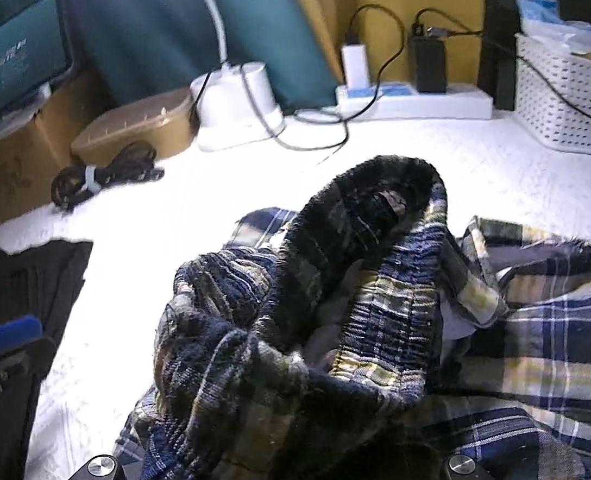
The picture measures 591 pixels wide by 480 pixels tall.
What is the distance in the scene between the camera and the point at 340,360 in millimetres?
79

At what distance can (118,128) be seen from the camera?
34.6 centimetres

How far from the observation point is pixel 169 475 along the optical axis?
5.6cm

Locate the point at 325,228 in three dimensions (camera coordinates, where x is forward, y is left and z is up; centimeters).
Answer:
(8.8, -0.8, 0.3)

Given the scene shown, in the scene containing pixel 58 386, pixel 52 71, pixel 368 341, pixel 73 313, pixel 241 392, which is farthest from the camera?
pixel 52 71

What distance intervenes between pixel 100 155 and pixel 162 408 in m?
0.379

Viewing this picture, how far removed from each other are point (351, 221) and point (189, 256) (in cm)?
16.7

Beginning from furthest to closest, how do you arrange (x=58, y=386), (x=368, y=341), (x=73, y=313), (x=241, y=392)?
(x=73, y=313) > (x=58, y=386) > (x=368, y=341) > (x=241, y=392)

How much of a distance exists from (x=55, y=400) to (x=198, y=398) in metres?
0.175

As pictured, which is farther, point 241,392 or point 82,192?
point 82,192

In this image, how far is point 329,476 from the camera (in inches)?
2.47

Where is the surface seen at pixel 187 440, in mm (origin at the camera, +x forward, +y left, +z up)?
(59, 23, -42)

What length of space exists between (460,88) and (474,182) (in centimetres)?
18.9

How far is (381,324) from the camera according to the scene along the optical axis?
3.21 inches

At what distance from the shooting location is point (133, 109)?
38.7 centimetres

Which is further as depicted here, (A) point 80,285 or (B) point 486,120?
(B) point 486,120

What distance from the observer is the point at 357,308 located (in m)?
0.085

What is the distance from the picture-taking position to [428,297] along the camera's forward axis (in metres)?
0.083

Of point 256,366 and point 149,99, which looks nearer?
point 256,366

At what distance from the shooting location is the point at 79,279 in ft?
0.768

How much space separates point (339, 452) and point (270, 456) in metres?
0.016

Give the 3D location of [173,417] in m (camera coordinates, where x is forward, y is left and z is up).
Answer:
(0.063, 0.027, -0.039)

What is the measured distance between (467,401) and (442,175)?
204 mm
